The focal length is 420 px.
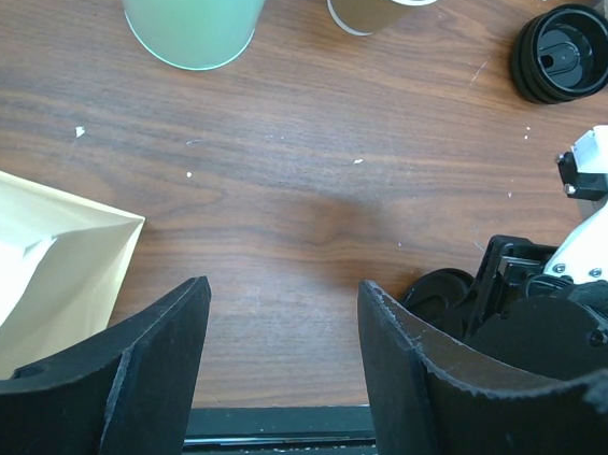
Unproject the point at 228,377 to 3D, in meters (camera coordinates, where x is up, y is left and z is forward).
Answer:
(-0.128, 0.065, 0.361)

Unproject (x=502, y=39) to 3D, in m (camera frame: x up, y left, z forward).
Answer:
(0.194, -0.204, 0.423)

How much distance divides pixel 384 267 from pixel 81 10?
33.2 centimetres

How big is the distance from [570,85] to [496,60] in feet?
0.245

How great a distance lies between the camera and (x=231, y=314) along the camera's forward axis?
1.179 ft

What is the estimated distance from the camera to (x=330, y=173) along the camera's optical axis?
1.242 feet

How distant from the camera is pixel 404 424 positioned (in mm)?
87

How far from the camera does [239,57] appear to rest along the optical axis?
352 millimetres

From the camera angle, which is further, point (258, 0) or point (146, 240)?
point (146, 240)

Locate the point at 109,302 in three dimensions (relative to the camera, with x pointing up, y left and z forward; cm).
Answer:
(-5.9, 15.4, 33.0)

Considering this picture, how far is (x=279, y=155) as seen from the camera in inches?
14.36

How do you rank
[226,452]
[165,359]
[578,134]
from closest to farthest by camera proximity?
[165,359]
[226,452]
[578,134]

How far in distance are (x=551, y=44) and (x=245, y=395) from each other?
1.445ft

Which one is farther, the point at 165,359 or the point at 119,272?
the point at 119,272

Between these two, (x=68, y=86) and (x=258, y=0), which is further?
(x=68, y=86)

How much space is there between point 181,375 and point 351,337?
11.50 inches

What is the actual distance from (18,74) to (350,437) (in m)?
0.413

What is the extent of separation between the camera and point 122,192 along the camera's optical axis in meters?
0.331

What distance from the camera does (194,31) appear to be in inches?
10.67

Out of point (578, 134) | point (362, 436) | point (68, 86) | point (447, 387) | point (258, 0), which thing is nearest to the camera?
point (447, 387)

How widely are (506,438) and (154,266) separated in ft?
1.065

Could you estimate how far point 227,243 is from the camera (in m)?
0.356

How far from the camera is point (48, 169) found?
0.317 metres
